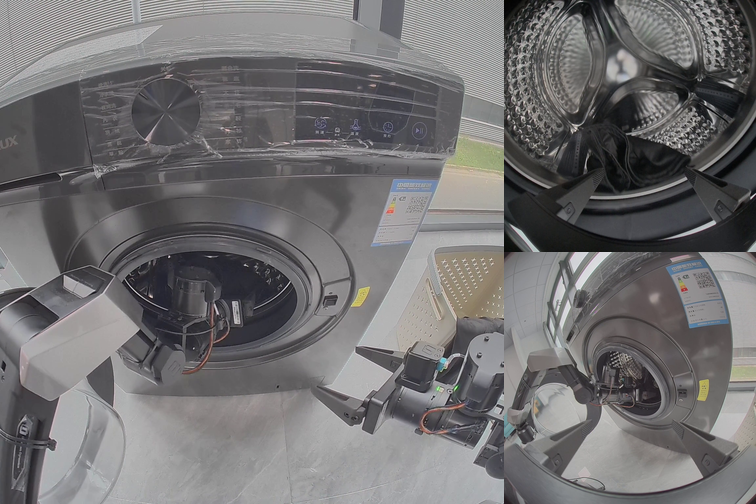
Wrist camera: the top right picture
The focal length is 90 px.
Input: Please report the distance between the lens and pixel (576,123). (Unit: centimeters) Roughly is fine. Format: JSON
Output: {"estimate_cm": 27}
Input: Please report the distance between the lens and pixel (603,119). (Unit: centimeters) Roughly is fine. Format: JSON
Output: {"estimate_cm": 27}
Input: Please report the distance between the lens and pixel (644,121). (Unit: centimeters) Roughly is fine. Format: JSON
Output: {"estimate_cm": 32}
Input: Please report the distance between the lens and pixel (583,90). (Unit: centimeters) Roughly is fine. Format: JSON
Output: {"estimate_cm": 21}
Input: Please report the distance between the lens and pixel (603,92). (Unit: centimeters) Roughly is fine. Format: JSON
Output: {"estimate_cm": 21}
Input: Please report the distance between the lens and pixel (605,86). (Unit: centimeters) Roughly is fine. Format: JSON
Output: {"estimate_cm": 20}
